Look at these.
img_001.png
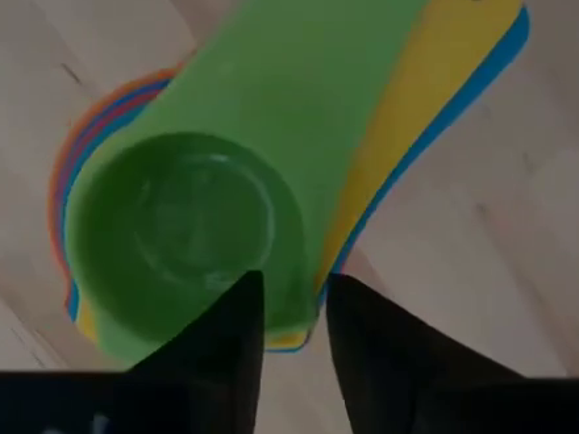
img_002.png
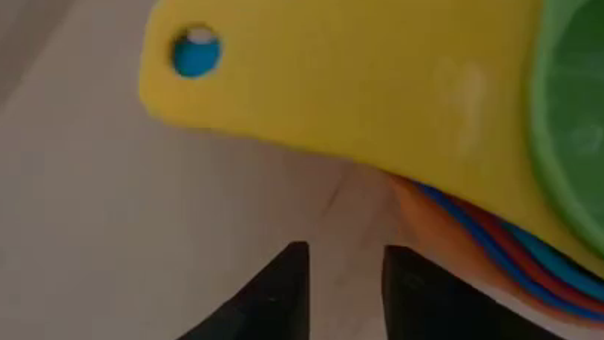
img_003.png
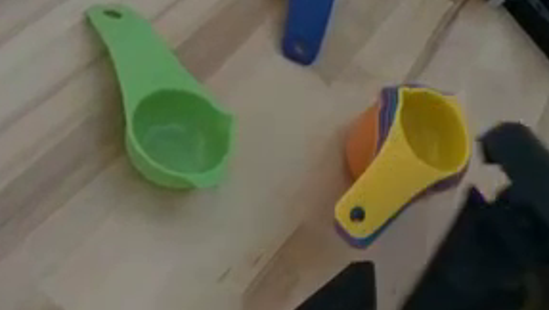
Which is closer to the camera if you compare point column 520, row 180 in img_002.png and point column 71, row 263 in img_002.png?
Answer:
point column 520, row 180 in img_002.png
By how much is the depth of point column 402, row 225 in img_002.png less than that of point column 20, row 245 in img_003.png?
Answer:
7.6 inches
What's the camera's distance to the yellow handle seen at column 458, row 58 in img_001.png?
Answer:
around 4.0 inches
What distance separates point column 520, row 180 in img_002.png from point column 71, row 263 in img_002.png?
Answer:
around 4.7 inches
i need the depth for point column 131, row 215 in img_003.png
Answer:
around 14.7 inches
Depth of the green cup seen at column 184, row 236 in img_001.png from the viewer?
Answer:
around 5.2 inches
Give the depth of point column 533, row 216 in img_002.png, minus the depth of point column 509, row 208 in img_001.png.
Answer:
-3.8 inches
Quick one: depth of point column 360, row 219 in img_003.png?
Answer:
around 15.0 inches
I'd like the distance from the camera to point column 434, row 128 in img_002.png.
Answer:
around 3.1 inches
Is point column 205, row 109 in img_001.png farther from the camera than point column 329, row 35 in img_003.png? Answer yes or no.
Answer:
no
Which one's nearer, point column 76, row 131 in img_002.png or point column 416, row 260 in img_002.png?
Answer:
point column 416, row 260 in img_002.png
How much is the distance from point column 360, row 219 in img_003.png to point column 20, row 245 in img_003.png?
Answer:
around 7.2 inches
